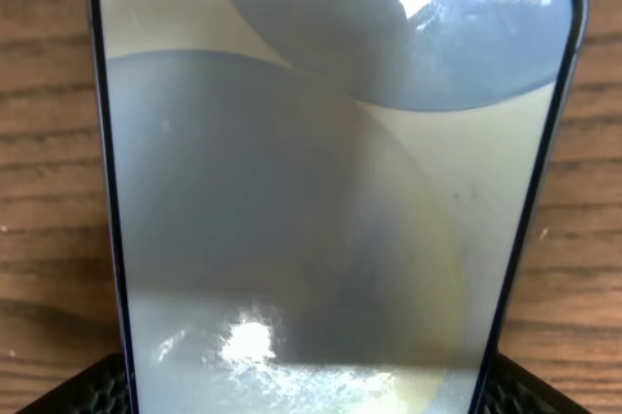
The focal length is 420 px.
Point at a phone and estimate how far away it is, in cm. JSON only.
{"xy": [328, 125], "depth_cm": 6.9}
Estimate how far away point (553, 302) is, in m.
0.090
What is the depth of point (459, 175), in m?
0.072
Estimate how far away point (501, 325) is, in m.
0.084
